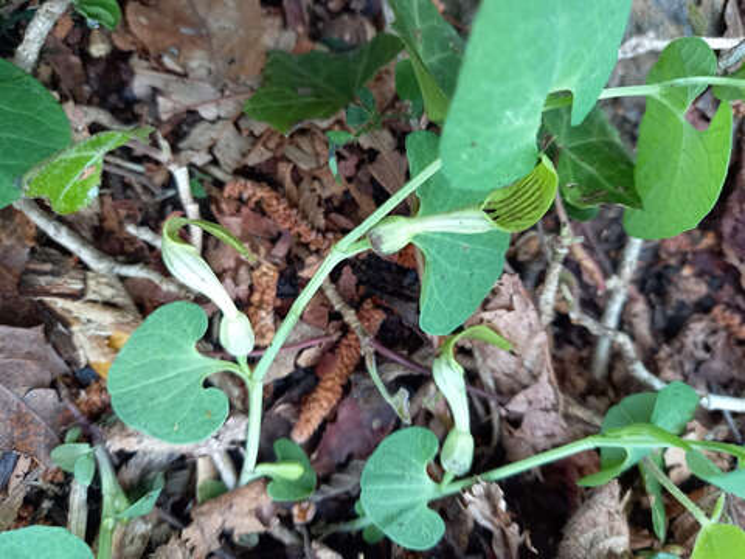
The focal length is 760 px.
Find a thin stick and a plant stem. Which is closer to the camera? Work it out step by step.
Thin stick: at (90, 250), depth ~ 20.7 cm
Plant stem: at (304, 298), depth ~ 17.2 cm
Depths: 17.2 < 20.7
Answer: plant stem
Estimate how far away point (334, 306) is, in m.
0.219
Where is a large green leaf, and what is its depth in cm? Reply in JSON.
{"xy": [450, 250], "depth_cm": 17.8}
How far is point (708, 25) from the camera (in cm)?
22.4
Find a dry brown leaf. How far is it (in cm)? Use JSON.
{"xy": [522, 371], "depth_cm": 22.4}
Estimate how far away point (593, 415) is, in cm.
23.1
